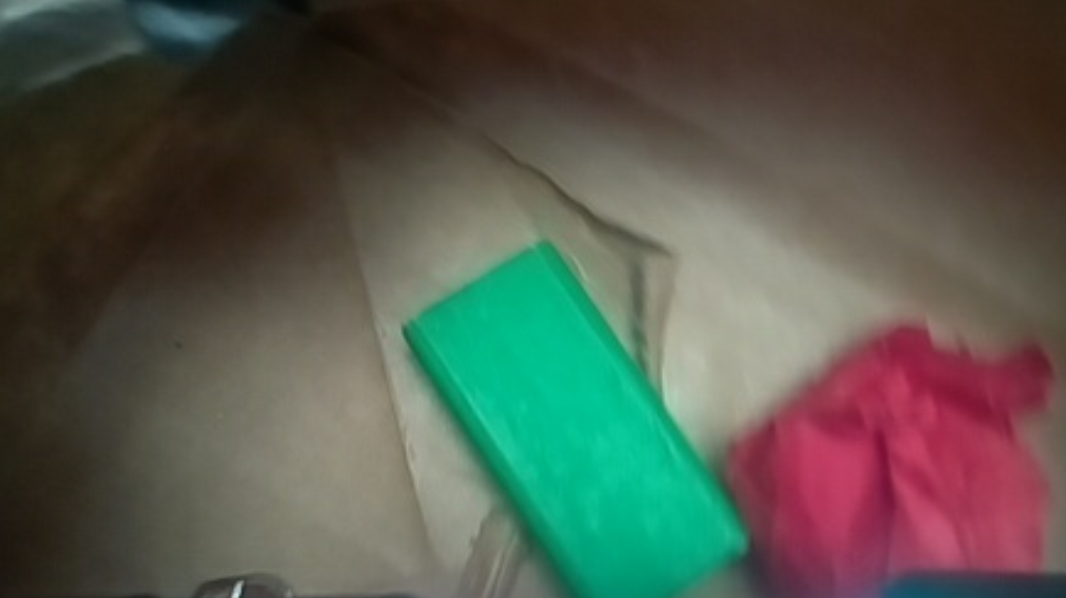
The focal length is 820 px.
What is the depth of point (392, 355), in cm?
14.5
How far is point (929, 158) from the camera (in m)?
0.145
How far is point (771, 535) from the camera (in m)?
0.139
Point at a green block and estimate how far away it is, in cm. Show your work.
Location: (577, 434)
Edges: (471, 281), (679, 595)
Size in pixels = √((679 - 471)² + (595 - 281)²) = 377 px
Real size ≈ 6.4 cm
Distance from the camera = focal length · real size / size in pixels = 820 · 6.4 / 377 = 13.9 cm
